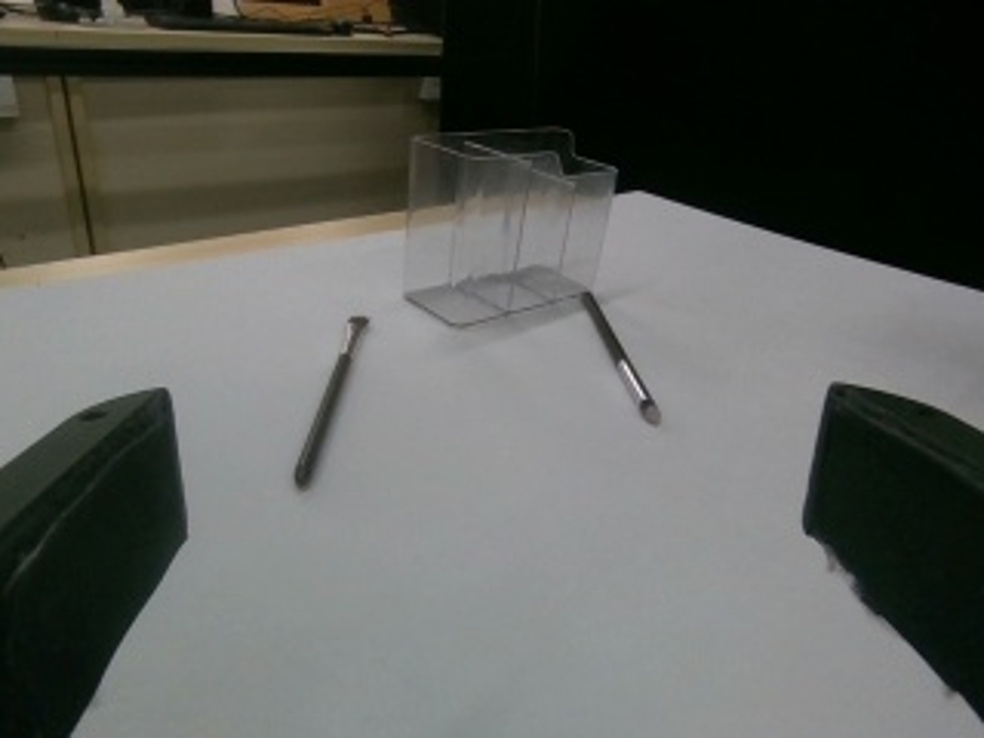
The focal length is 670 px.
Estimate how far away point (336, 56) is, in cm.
118.5
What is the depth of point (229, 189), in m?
1.56
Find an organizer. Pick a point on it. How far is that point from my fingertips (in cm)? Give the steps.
Where the fingertips would meet: at (485, 414), depth: about 11.4 cm
Organizer: at (511, 201), depth: about 37.4 cm
Ahead = object depth - fingertip depth = 37.4 - 11.4 = 26.0 cm
Right of the fingertips: about 3.7 cm
Down from the fingertips: about -10.2 cm
Total distance = sqrt(ahead^2 + right^2 + down^2) = sqrt(26.0^2 + 3.7^2 + (-10.2)^2) = 28.2 cm
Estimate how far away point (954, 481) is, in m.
0.07
